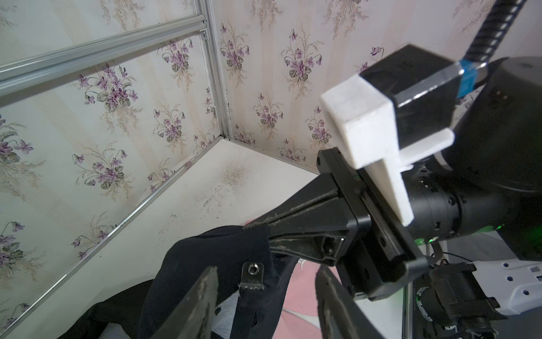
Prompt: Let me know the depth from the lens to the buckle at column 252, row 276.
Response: Approximately 0.126 m.

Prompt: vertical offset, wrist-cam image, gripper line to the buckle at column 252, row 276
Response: Down 0.030 m.

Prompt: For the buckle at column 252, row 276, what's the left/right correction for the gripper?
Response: Left 0.010 m.

